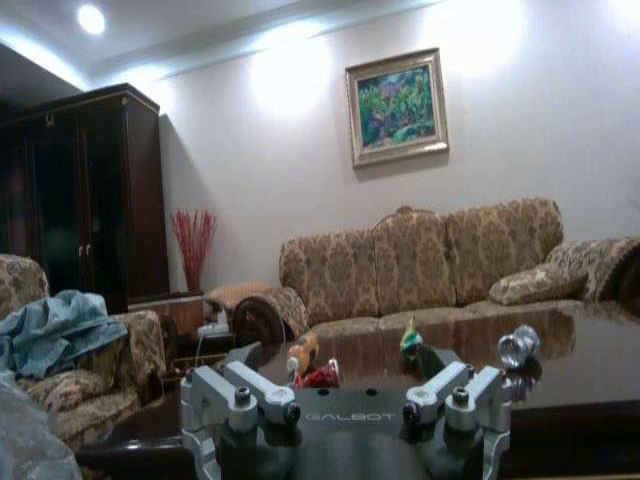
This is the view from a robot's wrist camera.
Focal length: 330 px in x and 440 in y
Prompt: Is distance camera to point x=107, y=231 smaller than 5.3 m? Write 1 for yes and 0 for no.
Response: 1

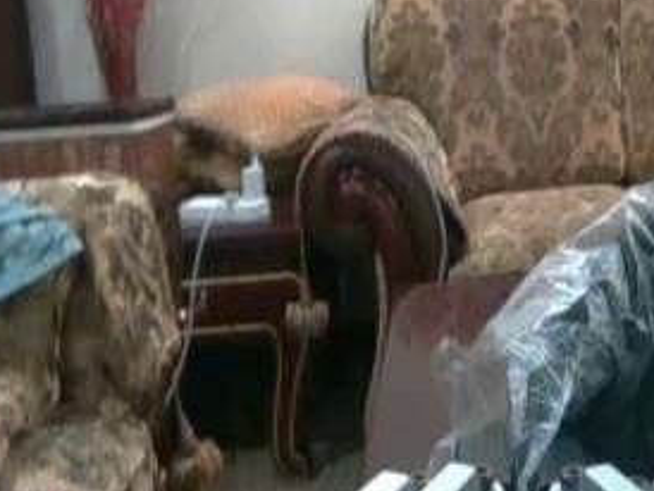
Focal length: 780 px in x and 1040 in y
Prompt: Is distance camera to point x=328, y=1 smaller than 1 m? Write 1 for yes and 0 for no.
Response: 0

